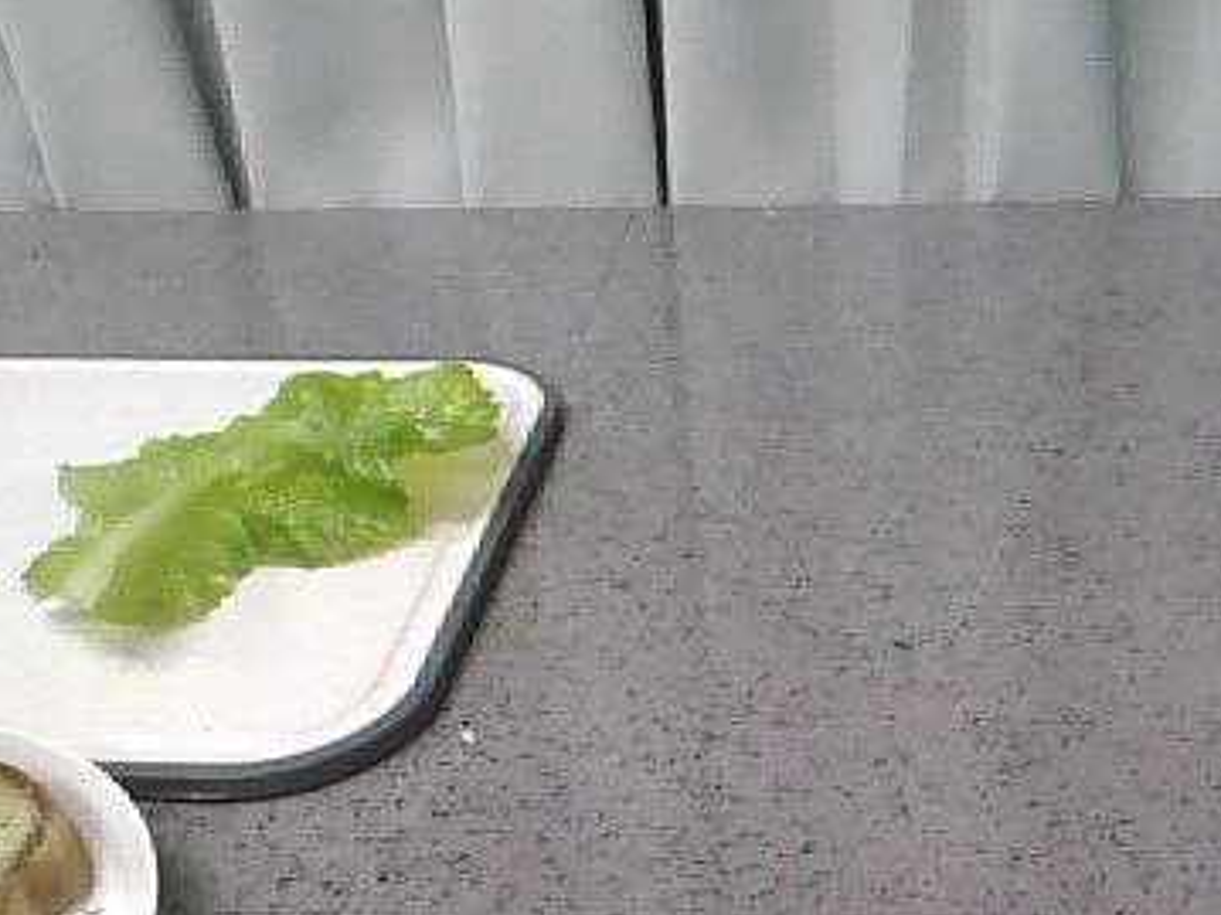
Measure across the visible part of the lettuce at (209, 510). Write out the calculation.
Actual size ≈ 14.4 cm
Edges: (25, 578), (494, 405)
Size in the image = √((494 − 25)² + (578 − 405)²) = 500 px
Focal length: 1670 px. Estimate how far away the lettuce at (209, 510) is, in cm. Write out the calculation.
Distance = focal length × actual size ÷ size in the image = 1670 × 14.4 ÷ 500 = 48.1 cm
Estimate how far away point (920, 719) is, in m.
0.419
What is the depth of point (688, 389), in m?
0.585
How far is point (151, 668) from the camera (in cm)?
44.3
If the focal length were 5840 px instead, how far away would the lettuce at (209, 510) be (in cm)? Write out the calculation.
Distance = focal length × actual size ÷ size in the image = 5840 × 14.4 ÷ 500 = 168.2 cm
